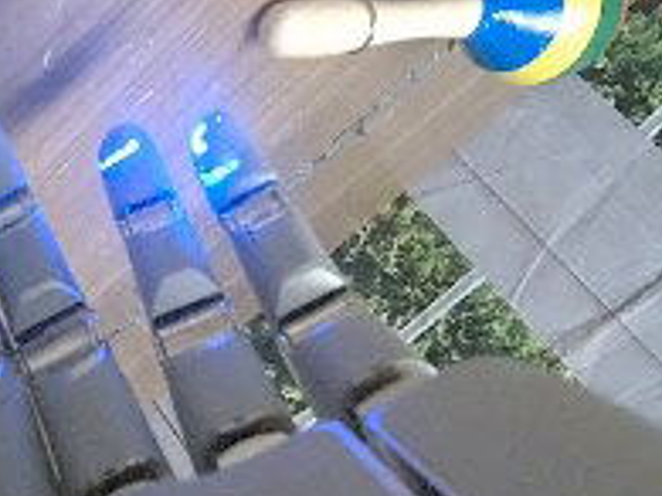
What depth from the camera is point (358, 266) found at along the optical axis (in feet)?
2.23

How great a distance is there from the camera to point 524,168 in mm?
683

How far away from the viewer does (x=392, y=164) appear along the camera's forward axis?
0.56m

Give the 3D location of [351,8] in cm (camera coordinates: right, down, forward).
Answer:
(0.3, -7.0, 26.1)

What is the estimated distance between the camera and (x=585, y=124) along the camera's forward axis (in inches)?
26.96

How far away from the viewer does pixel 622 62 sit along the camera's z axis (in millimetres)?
691

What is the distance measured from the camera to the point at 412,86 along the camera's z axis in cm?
43.4

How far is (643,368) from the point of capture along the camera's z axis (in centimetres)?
65.0

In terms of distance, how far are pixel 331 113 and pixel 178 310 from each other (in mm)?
262

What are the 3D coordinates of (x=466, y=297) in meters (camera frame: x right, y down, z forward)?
(0.099, 0.039, 0.670)

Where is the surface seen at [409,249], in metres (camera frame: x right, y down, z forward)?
(0.056, 0.003, 0.680)

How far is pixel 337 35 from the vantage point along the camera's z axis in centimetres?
25.7

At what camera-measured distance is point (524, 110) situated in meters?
0.69

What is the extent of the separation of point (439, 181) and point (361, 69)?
0.34 meters
